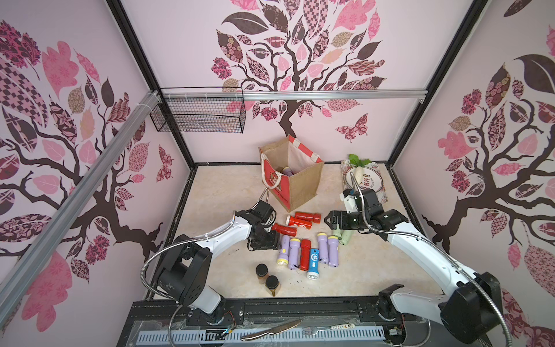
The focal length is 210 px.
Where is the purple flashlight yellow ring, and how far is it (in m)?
(294, 243), 0.884 m
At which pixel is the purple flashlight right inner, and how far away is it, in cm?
(323, 247), 87.7 cm
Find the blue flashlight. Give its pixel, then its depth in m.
(314, 272), 0.806 m
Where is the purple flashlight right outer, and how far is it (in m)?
(334, 241), 0.890 m
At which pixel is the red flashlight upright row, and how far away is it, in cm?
(305, 245), 88.6 cm
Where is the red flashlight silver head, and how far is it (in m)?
(290, 221), 0.948 m
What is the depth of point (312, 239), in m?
0.934
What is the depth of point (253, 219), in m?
0.640
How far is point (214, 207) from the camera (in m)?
1.047
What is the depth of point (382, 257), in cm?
88.6
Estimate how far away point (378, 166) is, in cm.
120.4
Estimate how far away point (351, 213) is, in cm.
72.8
